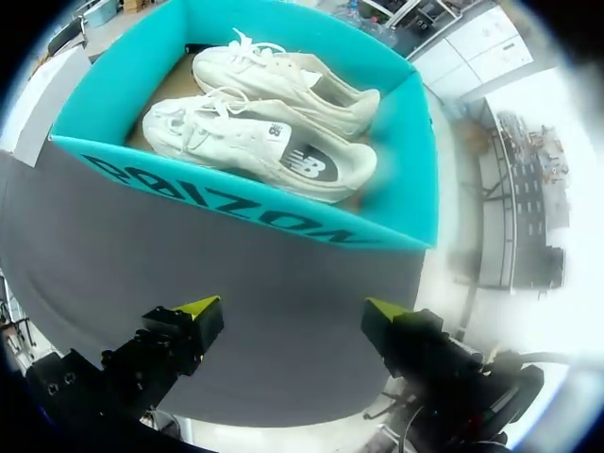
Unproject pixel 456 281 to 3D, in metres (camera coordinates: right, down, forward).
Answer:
(1.715, 0.562, 1.563)

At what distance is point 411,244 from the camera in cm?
16.6

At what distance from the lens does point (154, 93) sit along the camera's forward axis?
0.209 m

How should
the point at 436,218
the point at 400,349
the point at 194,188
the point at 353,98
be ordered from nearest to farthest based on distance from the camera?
the point at 400,349
the point at 194,188
the point at 436,218
the point at 353,98

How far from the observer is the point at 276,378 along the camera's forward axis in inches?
10.20

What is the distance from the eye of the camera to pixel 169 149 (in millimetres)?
184

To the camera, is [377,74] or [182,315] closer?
[182,315]

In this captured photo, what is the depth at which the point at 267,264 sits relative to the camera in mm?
267

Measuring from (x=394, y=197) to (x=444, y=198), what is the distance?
1896mm

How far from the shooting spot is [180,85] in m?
0.225

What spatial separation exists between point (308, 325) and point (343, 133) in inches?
11.00

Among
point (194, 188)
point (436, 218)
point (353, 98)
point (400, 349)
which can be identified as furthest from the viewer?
point (353, 98)

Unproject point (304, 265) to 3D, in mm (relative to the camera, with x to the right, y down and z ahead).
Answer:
(12, 52, 282)

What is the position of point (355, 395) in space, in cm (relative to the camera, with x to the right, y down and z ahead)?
(12.9, 36.2, 30.5)

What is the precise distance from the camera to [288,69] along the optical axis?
172mm

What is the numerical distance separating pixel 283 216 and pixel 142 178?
14.4cm

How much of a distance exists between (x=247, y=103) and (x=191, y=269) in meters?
0.212

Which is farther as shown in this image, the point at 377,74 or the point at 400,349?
the point at 377,74

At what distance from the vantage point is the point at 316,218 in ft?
0.490

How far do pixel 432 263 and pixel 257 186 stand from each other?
72.25 inches

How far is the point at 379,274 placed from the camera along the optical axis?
1.059 feet

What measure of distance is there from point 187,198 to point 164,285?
0.417 ft

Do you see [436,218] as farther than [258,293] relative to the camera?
No
